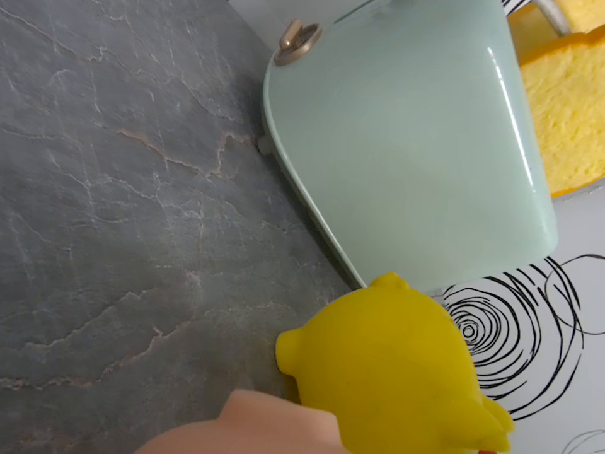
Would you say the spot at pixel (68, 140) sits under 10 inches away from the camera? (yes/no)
yes

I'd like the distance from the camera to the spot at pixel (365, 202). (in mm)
Approximately 325 millimetres.

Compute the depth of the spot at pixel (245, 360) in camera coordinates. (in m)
Maybe 0.232 metres.

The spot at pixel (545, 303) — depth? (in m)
It's roughly 0.784 metres from the lens.

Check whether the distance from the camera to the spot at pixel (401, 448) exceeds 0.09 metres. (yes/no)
yes

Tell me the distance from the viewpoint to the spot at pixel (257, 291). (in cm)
The spot at pixel (257, 291) sits about 26.6 centimetres away.

